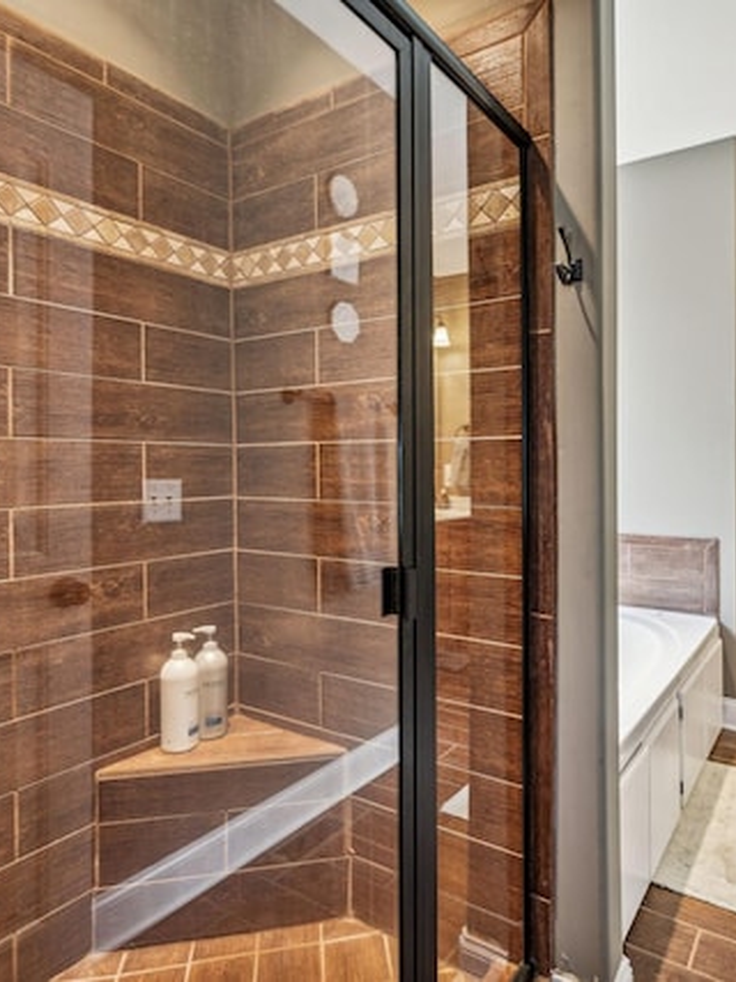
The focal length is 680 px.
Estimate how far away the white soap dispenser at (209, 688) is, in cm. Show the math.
Endpoints: (209, 624), (215, 738)
Real size ~ 27.2 cm
Apparent size = sqrt((215 - 209)**2 + (738 - 624)**2) = 114 px
Depth = focal length * real size / apparent size = 680 * 27.2 / 114 = 162.2 cm
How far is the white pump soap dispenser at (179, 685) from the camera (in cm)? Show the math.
Endpoints: (179, 631), (179, 754)
Real size ~ 28.9 cm
Apparent size = 754 - 631 = 123 px
Depth = focal length * real size / apparent size = 680 * 28.9 / 123 = 159.8 cm
